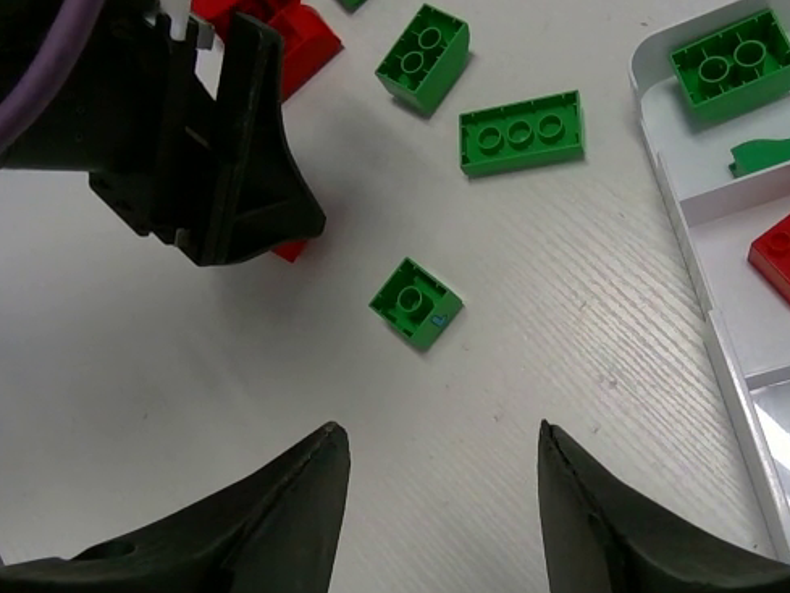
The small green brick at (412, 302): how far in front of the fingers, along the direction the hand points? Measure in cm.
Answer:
Around 14.9 cm to go.
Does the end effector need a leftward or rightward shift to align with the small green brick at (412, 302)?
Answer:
My answer: left.
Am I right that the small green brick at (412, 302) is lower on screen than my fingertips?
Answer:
No.
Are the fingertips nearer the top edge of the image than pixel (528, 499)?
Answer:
Yes.
